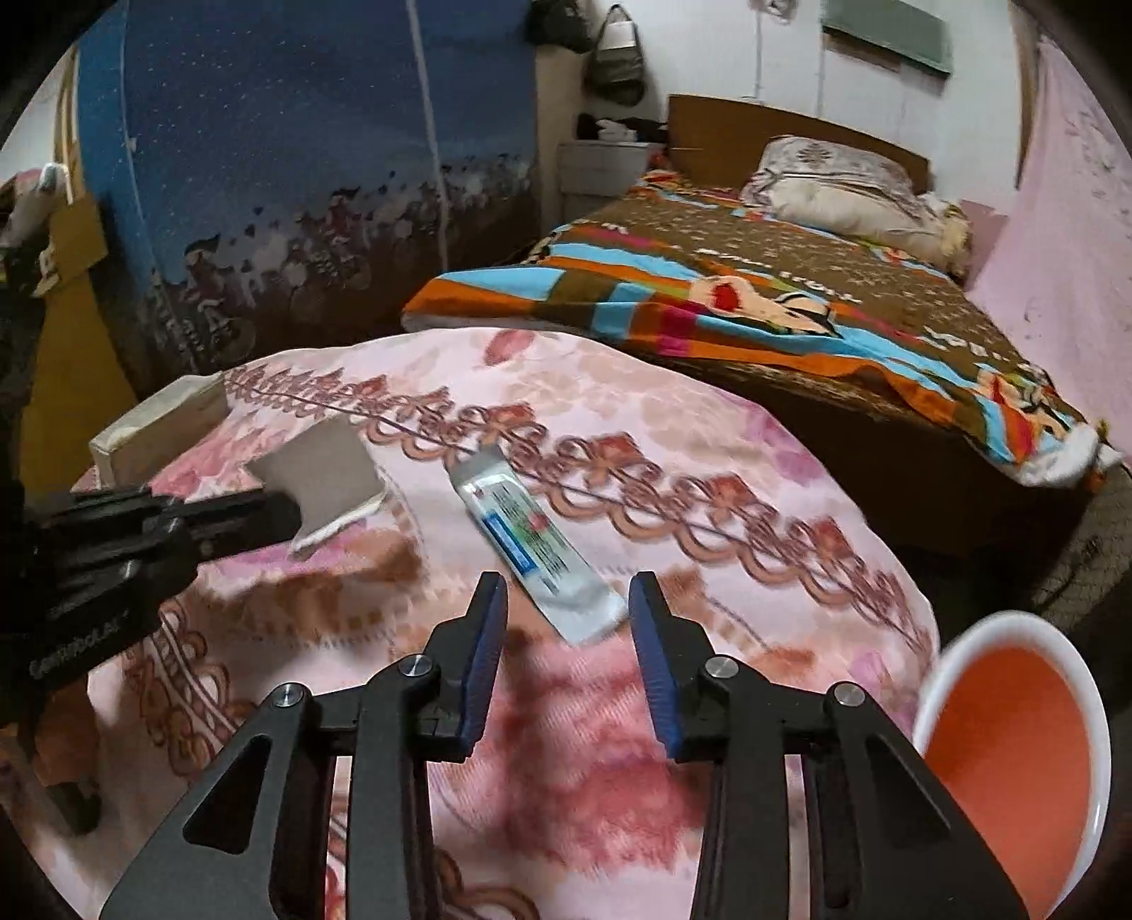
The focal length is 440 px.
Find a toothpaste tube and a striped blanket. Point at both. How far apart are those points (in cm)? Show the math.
Toothpaste tube: at (567, 592), depth: about 13.8 cm
Striped blanket: at (673, 269), depth: about 67.6 cm
Gap in the image plane: about 43.2 cm
Depth gap = 67.6 - 13.8 = 53.8 cm
Straight-line distance = sqrt(gap in the image plane^2 + depth gap^2) = sqrt(43.2^2 + 53.8^2) = 69.0 cm
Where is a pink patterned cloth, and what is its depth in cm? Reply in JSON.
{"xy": [567, 816], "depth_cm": 8.8}
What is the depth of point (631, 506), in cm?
15.6
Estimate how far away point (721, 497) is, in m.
0.158
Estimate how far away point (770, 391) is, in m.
0.468
